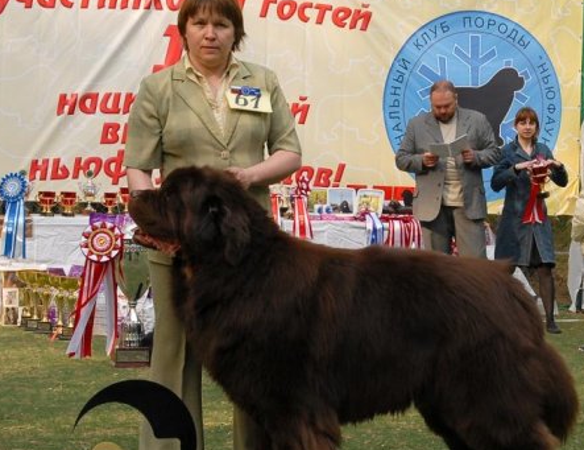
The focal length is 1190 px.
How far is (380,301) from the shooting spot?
174 inches

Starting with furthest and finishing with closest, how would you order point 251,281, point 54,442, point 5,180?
point 5,180 > point 54,442 > point 251,281

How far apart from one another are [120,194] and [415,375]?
8627 mm

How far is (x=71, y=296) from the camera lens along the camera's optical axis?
10.5 metres

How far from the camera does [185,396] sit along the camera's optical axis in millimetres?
4944

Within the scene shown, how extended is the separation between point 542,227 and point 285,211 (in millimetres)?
2753

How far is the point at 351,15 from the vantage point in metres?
13.7

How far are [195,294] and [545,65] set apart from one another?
34.4 feet

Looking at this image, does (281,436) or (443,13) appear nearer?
(281,436)

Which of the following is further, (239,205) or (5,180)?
(5,180)

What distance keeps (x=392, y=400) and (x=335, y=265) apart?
1.83 ft

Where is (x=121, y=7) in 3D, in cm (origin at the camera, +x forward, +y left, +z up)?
(1316, 187, 239)

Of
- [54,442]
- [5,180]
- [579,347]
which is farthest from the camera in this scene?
[5,180]

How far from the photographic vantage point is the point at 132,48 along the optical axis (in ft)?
43.2

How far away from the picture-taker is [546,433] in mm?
4458

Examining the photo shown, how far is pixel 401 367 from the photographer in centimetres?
443

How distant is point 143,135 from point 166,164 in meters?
0.15

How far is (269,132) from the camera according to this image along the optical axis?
498cm

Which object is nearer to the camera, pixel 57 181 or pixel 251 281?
pixel 251 281

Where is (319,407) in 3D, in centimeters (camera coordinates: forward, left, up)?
(436, -10, -67)

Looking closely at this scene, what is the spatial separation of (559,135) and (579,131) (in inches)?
9.5

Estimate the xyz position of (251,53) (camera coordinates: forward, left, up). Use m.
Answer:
(13.45, 0.46, 1.93)

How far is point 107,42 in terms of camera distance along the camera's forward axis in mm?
13144
